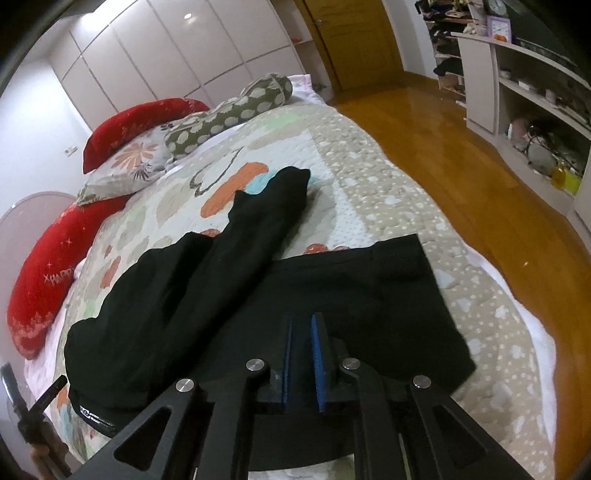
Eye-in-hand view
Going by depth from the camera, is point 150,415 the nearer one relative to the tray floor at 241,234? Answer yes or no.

No tray floor in view

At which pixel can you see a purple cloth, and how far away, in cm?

Not in this picture

